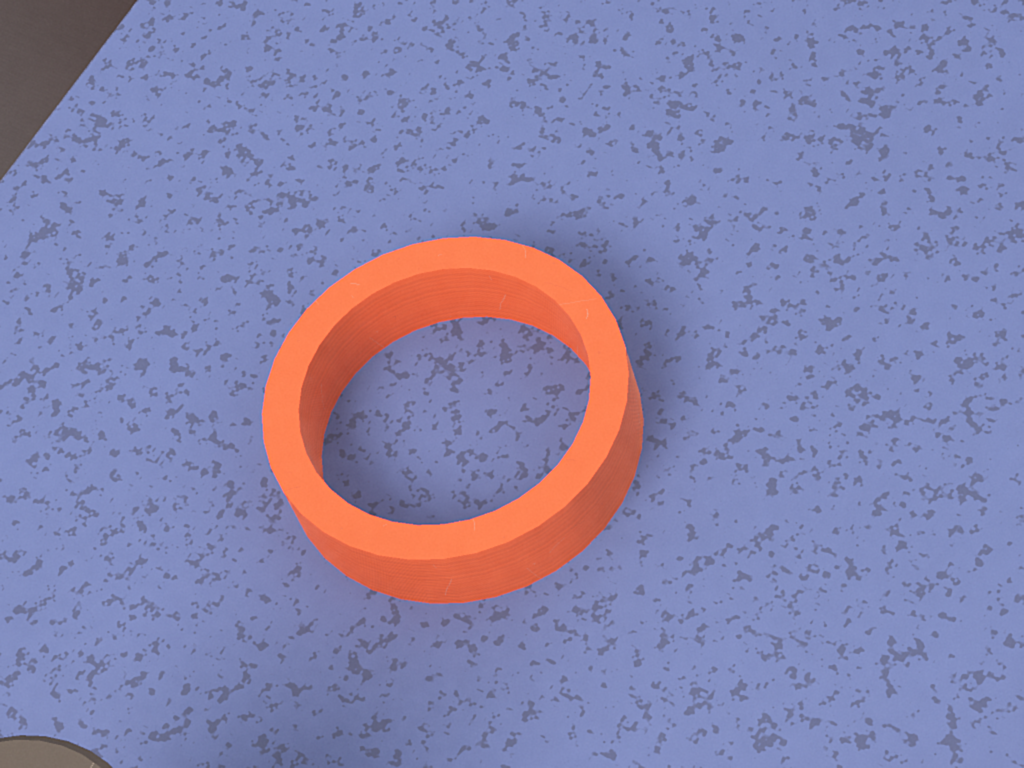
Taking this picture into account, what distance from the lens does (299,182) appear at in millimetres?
847

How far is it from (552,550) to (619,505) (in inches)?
0.96

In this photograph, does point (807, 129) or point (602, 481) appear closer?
point (602, 481)

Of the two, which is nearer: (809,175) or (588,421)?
(588,421)

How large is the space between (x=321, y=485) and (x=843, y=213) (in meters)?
0.16

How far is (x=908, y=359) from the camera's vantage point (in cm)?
78.0

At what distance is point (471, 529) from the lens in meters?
0.75

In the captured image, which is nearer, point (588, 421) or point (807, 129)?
point (588, 421)

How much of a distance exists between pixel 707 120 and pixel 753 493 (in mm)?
118

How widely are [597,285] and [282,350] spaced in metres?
0.09

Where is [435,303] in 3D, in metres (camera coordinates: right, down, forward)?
(-0.020, -0.021, 0.806)

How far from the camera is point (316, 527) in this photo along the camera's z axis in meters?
0.76

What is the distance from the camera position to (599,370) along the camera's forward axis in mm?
768

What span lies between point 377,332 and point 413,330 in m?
0.01

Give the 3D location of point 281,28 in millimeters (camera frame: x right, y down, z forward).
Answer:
(-66, -102, 877)

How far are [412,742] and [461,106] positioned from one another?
0.19m

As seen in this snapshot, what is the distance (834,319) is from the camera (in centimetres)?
79.0

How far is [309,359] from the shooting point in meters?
0.79

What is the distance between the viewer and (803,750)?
2.394ft

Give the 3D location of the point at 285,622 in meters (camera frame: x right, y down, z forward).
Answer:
(-0.058, 0.061, 0.776)

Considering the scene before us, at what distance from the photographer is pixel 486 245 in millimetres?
794
